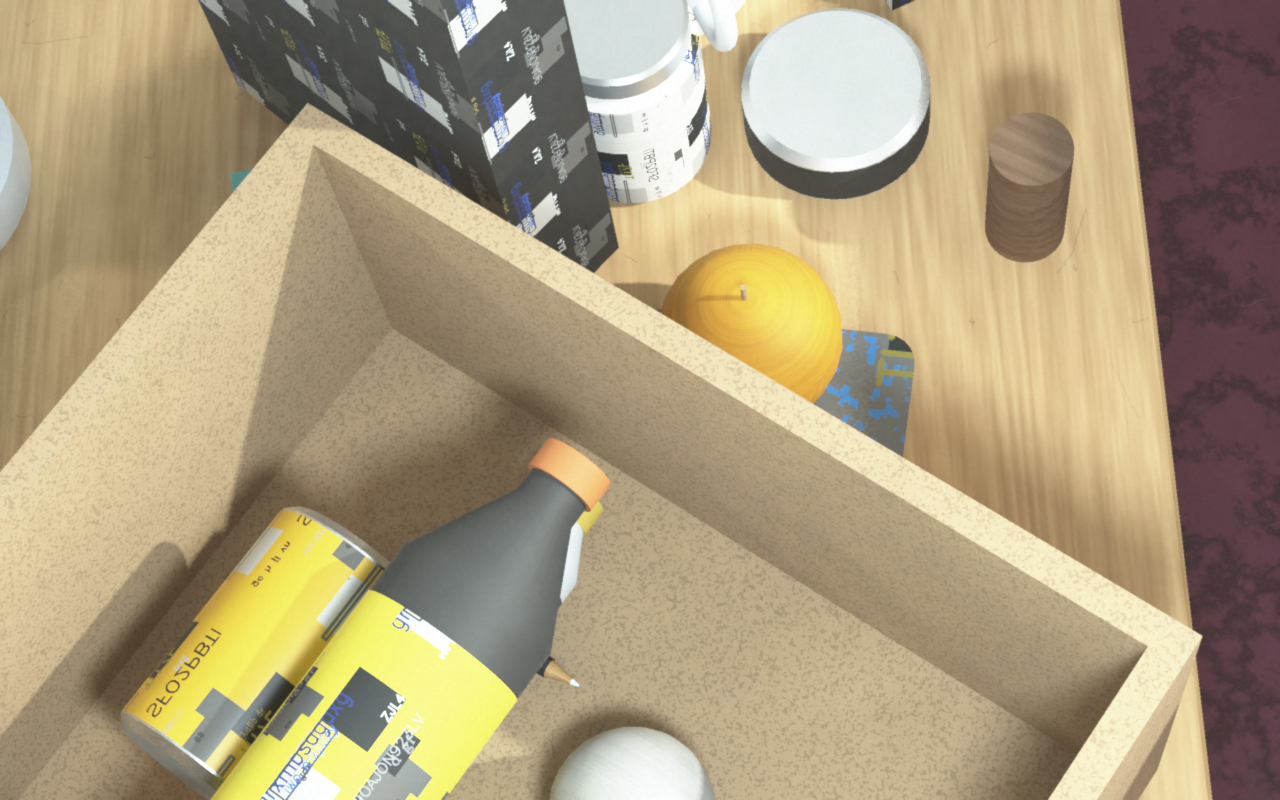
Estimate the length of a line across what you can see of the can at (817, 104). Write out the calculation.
Actual size ~ 8.3 cm
Edges: (742, 104), (929, 104)
Size in the image = 929 - 742 = 187 px
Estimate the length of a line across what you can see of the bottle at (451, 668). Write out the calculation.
Actual size ~ 6.8 cm
Edges: (361, 600), (508, 711)
Size in the image = sqrt((508 - 361)**2 + (711 - 600)**2) = 184 px
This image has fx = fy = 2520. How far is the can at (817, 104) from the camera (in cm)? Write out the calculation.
Depth = focal length * actual size / size in the image = 2520 * 8.3 / 187 = 111.9 cm
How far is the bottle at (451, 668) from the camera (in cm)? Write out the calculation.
Depth = focal length * actual size / size in the image = 2520 * 6.8 / 184 = 93.1 cm
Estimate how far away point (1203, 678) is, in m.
1.821
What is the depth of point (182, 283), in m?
0.965
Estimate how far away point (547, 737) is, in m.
1.052
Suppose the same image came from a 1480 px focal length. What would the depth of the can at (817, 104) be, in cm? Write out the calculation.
Depth = focal length * actual size / size in the image = 1480 * 8.3 / 187 = 65.7 cm
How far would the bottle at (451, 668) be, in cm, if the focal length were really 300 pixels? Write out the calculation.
Depth = focal length * actual size / size in the image = 300 * 6.8 / 184 = 11.1 cm
